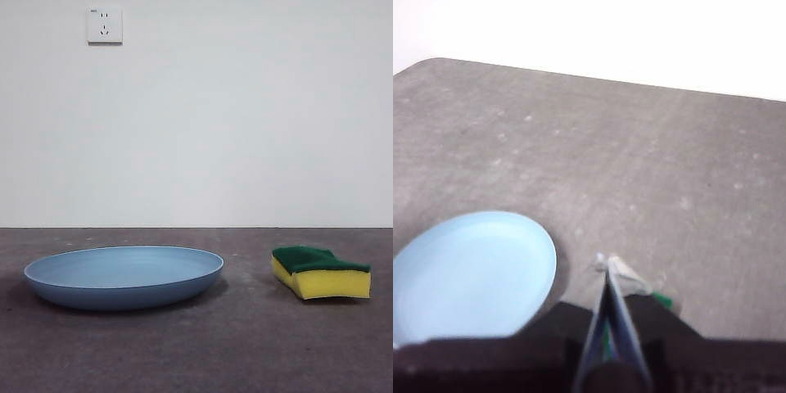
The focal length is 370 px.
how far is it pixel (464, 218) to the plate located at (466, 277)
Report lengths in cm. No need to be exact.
approximately 9 cm
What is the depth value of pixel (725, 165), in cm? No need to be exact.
approximately 57 cm
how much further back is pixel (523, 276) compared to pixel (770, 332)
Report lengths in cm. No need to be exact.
approximately 8 cm
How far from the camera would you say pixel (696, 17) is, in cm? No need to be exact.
approximately 67 cm
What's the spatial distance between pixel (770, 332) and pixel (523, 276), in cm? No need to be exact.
approximately 28 cm
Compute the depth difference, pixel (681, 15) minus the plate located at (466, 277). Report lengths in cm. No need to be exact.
approximately 23 cm
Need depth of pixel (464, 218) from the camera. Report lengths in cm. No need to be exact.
approximately 50 cm
